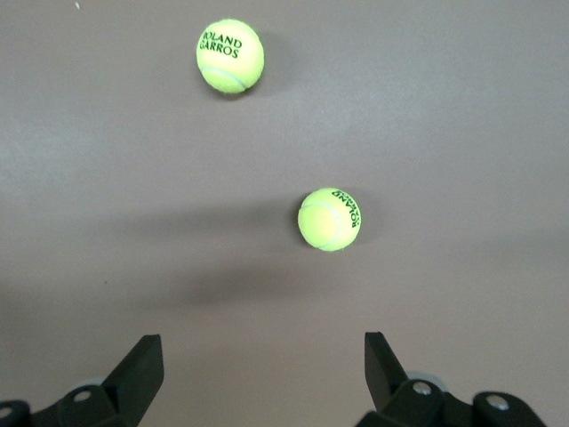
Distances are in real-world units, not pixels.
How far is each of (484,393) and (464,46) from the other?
382 millimetres

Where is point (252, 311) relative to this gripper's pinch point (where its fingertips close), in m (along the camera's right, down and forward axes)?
(-0.032, 0.062, 0.268)

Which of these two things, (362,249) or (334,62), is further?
(362,249)

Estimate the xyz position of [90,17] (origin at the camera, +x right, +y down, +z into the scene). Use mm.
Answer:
(-217, -218, 376)

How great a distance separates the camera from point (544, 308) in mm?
418

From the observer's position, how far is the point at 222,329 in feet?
1.44

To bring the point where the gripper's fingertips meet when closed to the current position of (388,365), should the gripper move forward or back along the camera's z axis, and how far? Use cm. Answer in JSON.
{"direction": "back", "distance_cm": 4.4}

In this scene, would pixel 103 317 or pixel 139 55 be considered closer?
pixel 139 55

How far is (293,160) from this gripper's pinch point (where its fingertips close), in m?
0.27

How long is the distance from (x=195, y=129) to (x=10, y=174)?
0.23m

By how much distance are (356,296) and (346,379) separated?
115 millimetres

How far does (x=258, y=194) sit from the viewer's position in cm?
40.6

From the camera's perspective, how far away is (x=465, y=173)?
39.3 cm

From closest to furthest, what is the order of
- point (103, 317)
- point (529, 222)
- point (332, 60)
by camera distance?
1. point (332, 60)
2. point (529, 222)
3. point (103, 317)

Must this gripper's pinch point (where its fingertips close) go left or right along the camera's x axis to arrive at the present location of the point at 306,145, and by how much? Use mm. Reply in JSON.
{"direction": "right", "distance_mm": 33}

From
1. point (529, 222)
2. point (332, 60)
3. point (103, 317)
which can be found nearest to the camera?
point (332, 60)

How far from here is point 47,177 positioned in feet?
1.34

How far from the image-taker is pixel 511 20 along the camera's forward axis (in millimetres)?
363

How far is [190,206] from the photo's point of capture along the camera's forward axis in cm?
41.1

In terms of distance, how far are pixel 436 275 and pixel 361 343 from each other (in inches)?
5.00

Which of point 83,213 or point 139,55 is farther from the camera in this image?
point 83,213

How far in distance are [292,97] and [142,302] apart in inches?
12.24

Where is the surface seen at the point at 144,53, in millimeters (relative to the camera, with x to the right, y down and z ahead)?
(-159, -180, 381)

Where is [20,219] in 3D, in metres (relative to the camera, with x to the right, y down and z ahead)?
(-0.328, 0.005, 0.420)

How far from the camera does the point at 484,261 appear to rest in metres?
0.41

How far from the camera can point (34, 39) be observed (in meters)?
0.38

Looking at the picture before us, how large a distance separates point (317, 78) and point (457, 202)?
8.45 inches
